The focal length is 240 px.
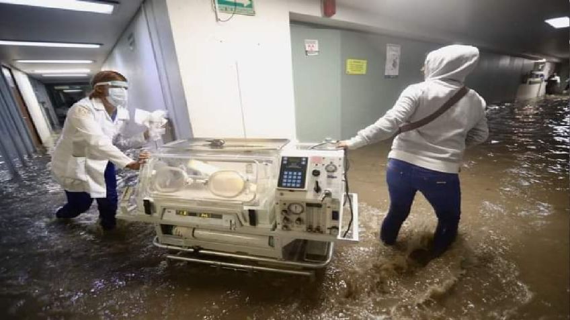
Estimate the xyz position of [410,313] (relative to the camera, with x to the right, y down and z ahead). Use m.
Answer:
(0.69, 0.84, 1.33)

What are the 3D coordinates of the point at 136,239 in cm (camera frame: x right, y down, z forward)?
(-134, 72, 219)

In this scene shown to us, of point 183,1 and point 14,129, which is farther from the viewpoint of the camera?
point 14,129

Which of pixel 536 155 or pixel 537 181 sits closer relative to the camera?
pixel 537 181

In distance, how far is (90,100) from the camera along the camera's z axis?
1.92m

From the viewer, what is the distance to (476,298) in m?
1.40

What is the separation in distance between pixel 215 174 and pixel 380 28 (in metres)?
3.91

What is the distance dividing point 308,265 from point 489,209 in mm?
2003

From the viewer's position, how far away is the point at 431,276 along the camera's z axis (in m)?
1.55

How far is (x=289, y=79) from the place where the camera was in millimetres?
3066

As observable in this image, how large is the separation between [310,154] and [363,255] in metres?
0.98

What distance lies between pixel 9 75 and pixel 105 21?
5.13 metres

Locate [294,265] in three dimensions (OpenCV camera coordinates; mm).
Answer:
(59, 687, 1572)

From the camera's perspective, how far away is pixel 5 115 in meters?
4.87

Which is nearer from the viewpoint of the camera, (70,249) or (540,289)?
(540,289)

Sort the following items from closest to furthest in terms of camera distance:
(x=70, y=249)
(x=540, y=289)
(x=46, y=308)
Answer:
1. (x=540, y=289)
2. (x=46, y=308)
3. (x=70, y=249)

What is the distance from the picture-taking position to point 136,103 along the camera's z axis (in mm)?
4613

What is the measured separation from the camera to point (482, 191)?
8.80 feet

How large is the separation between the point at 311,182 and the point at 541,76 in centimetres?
1876

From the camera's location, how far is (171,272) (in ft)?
5.78

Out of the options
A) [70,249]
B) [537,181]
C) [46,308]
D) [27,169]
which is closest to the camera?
[46,308]

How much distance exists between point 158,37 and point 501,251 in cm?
365

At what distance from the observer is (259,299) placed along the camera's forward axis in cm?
150
